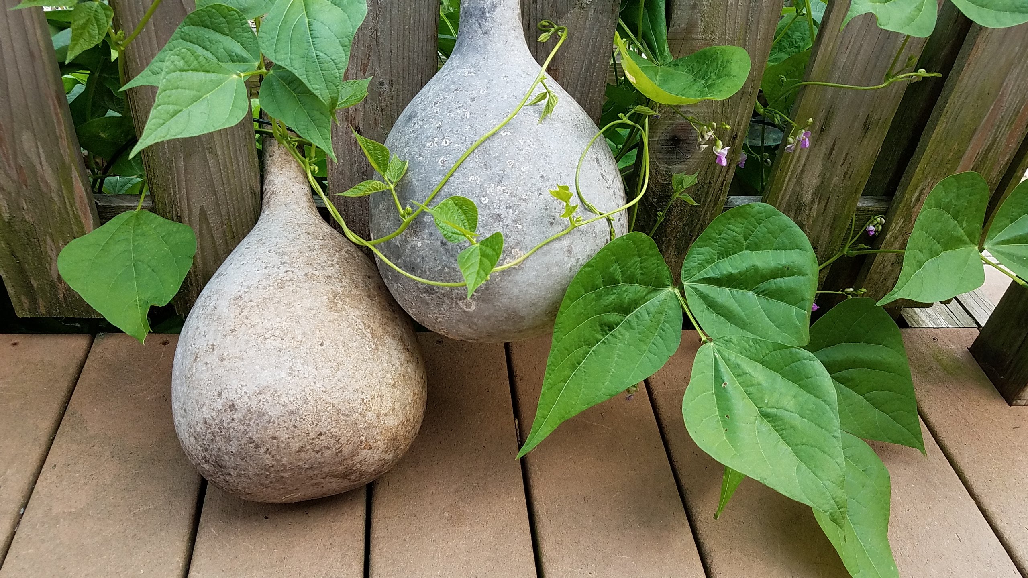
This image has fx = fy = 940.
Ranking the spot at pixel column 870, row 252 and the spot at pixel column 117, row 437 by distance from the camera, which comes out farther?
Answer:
the spot at pixel column 870, row 252
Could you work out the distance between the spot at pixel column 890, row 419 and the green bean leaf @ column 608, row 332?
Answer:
289 mm
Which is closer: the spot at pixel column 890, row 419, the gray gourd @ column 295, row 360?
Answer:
the gray gourd @ column 295, row 360
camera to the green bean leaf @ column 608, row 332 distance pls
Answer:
727 mm
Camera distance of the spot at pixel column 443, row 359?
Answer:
946 mm
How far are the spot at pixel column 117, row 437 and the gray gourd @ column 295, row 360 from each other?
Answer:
222 mm
